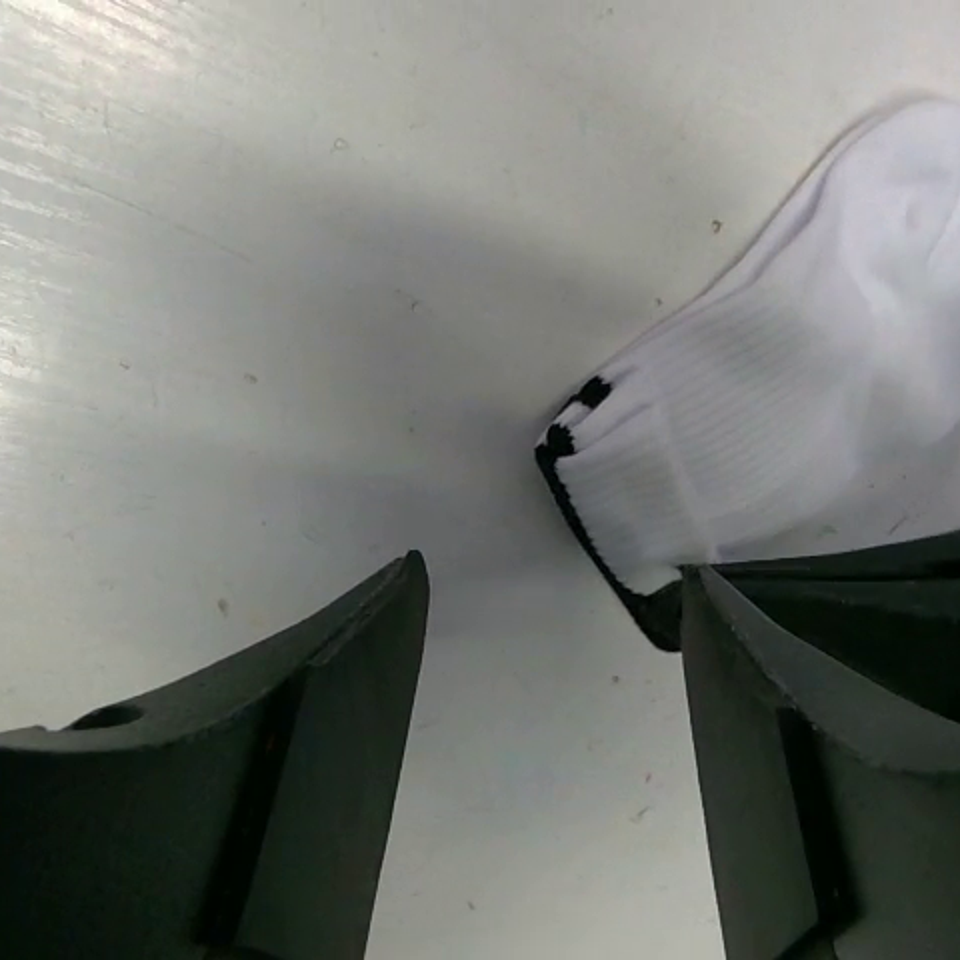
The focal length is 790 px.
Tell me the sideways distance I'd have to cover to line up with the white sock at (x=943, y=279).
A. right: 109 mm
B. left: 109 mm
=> A.
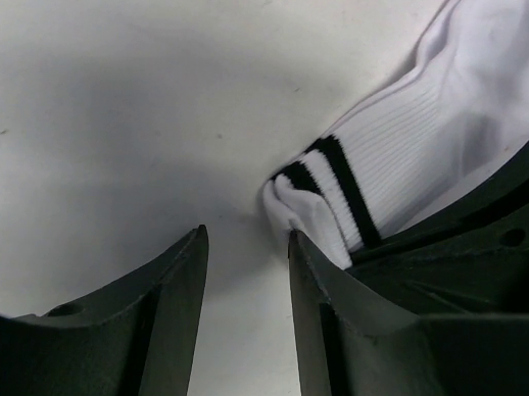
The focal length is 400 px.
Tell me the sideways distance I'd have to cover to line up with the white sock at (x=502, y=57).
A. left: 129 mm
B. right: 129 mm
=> B.
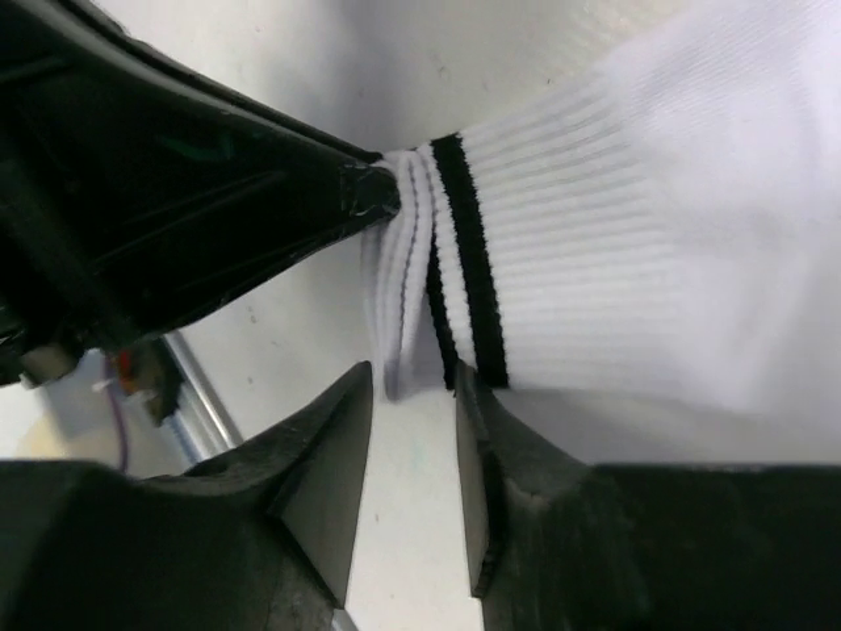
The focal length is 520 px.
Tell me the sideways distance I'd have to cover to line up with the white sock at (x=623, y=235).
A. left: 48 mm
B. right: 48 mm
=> B.
